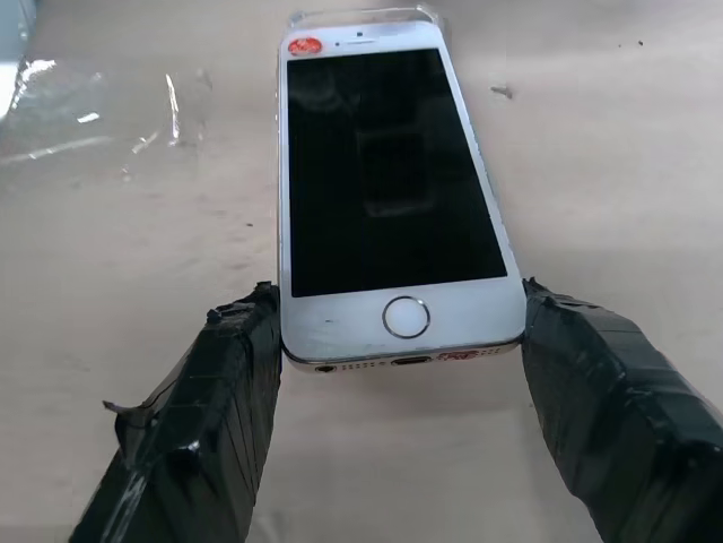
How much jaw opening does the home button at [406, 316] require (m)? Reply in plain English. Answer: Around 0.010 m, I'd say.
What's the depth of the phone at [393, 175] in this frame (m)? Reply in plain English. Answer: About 0.118 m from the camera.
